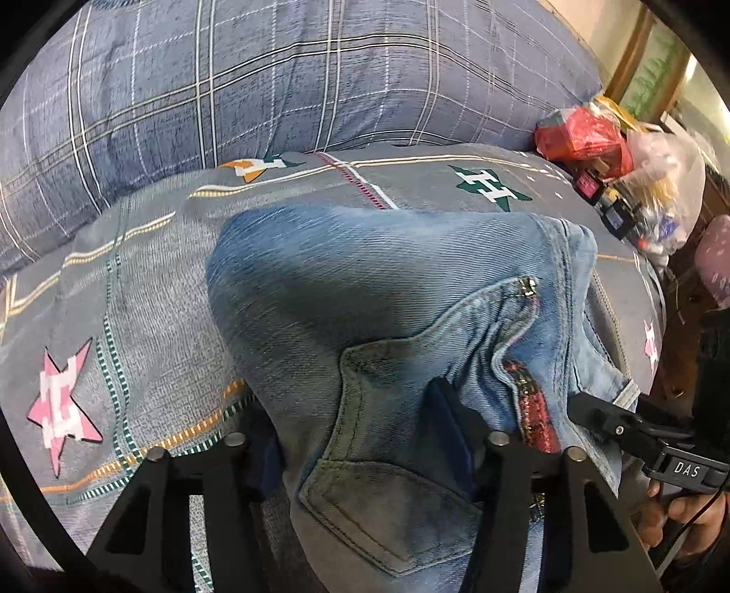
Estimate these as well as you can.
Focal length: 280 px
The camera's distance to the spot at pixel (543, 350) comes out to 4.3 in.
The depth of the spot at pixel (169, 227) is 7.2 in.
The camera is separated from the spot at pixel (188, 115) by 7.6 in.
